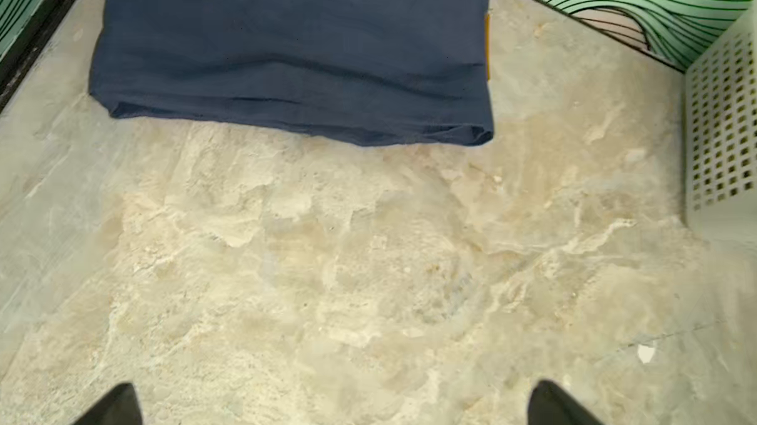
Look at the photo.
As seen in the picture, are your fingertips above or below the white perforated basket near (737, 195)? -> In the picture, the fingertips are below the white perforated basket near (737, 195).
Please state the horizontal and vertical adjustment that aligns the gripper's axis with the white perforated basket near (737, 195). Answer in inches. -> Shift 13.5 in to the right and 4.0 in down.
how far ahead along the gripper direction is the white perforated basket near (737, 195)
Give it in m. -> Looks like 0.241 m.
